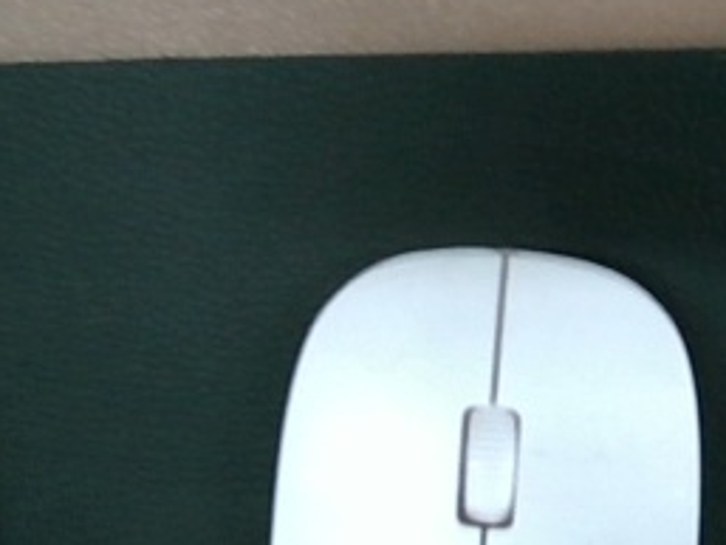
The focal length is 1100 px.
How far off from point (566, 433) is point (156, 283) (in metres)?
0.064

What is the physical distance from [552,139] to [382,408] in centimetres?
4.4

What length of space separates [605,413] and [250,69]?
2.72 inches

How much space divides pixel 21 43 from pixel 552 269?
0.270ft

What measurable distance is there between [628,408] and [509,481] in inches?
0.75

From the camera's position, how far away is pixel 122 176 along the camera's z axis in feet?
0.540

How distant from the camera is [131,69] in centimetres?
16.2

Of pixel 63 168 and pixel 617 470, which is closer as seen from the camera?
pixel 617 470

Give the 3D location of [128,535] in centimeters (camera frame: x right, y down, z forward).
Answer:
(-3.5, 4.0, 17.4)

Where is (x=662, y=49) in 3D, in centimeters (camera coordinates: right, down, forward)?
(4.2, -3.1, 14.8)

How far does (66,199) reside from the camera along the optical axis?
6.57 inches

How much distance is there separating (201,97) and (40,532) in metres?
0.071

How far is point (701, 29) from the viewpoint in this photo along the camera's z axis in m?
0.147

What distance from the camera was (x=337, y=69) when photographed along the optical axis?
0.157 meters

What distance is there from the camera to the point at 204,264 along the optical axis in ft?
0.540

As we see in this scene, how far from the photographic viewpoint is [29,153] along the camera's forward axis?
16.7 cm

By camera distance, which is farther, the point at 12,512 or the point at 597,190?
the point at 12,512

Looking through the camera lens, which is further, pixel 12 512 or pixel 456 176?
pixel 12 512

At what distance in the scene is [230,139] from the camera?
0.161 meters

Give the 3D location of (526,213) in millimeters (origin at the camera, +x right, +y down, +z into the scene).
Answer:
(24, -8, 155)

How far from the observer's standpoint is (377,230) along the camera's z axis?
0.522 feet
